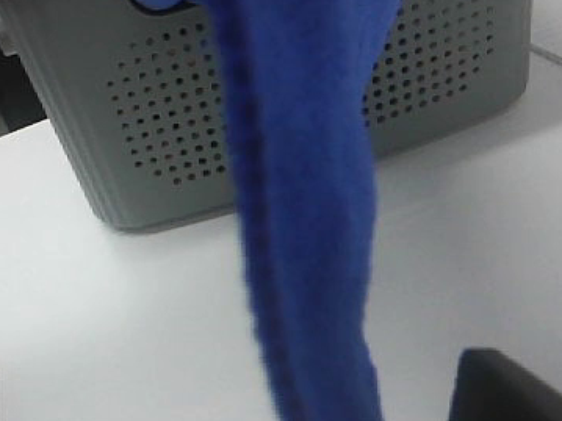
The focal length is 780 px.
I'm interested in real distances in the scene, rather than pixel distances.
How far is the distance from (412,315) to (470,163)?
0.117 meters

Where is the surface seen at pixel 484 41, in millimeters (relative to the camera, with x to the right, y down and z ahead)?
(114, -96, 454)

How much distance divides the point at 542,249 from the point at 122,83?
23.2 centimetres

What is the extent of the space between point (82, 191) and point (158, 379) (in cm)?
17.1

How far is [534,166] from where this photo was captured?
0.454 metres

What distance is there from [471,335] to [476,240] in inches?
2.52

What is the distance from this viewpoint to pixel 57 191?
1.707 ft

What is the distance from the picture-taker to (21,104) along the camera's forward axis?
1.847 metres

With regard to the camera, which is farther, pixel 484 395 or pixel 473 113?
pixel 473 113

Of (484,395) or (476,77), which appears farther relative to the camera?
(476,77)

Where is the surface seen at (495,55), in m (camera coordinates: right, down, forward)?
(0.123, -0.089, 0.463)

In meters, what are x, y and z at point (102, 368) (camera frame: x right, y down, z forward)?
(-0.093, 0.083, 0.405)

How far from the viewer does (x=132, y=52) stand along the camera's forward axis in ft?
1.308

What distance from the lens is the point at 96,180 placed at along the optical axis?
1.475 ft

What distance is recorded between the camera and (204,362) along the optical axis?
1.302ft

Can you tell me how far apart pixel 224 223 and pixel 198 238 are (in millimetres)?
19

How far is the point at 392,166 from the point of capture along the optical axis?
476 millimetres

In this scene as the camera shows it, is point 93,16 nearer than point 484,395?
No

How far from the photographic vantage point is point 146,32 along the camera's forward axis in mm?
394

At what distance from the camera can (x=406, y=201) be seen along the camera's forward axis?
45.3cm

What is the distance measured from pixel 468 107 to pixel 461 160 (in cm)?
3.6
